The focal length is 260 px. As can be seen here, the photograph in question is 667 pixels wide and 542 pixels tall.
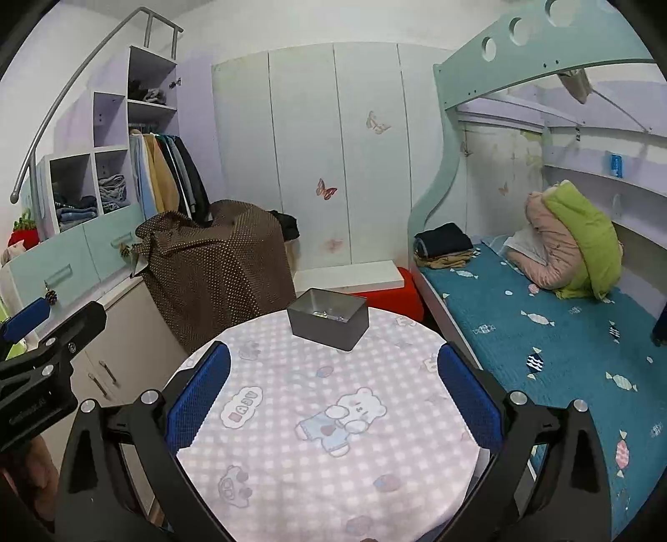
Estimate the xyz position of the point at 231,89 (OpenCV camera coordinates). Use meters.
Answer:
(-0.623, -1.123, 1.197)

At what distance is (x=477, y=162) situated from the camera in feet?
4.485

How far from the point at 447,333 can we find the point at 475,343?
230 mm

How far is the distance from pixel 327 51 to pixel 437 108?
761 millimetres

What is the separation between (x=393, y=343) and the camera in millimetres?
473

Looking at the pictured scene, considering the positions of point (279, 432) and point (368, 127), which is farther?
point (368, 127)

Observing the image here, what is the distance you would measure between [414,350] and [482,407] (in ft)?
1.322

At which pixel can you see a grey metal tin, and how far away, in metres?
(329, 319), 0.460 metres

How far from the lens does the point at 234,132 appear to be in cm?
132.0

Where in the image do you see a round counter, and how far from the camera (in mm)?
[317,417], 337 mm

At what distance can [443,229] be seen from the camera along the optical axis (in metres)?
1.407

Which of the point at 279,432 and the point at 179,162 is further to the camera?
the point at 179,162

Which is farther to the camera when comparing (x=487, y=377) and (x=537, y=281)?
(x=537, y=281)

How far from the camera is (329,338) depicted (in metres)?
0.482

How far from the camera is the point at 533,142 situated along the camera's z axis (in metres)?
1.253

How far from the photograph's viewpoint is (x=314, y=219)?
155.7cm

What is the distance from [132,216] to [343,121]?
1224 mm

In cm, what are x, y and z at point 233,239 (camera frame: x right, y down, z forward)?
(-35.3, -11.5, 86.5)

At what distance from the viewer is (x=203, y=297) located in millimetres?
905
